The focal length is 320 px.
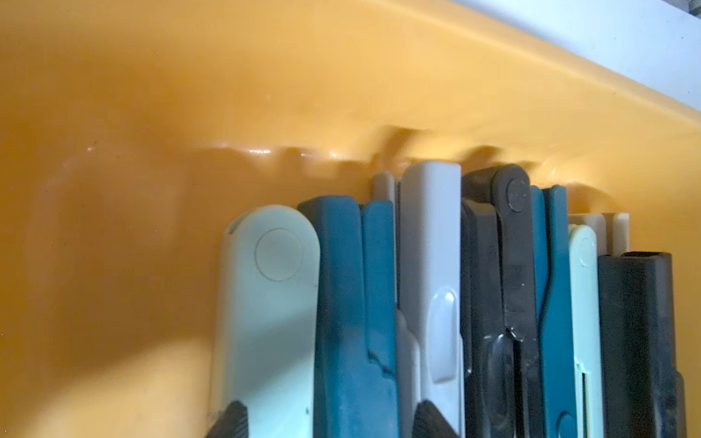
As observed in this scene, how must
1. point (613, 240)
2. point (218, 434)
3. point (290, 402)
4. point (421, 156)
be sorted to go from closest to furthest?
point (218, 434), point (290, 402), point (421, 156), point (613, 240)

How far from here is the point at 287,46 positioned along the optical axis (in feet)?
0.28

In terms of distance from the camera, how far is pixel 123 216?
103 millimetres

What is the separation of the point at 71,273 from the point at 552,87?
0.569ft

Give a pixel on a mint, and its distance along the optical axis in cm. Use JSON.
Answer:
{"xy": [270, 302], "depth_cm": 10.1}

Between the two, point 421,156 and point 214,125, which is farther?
point 421,156

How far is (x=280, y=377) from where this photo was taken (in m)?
0.10

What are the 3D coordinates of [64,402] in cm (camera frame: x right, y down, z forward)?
(-9.1, 5.5, 9.3)

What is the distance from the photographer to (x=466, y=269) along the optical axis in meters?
0.14

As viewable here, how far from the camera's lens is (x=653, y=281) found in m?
0.19

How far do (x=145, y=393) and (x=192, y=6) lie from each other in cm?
11.2

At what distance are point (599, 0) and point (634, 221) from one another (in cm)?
17.9

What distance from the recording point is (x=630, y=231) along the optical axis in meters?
0.23

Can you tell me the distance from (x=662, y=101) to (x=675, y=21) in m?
0.33

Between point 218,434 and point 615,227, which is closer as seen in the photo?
point 218,434

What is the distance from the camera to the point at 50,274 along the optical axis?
92 millimetres

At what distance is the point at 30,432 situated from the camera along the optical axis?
0.288 feet

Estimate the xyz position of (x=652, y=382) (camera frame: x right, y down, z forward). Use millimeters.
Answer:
(168, 86, 186)
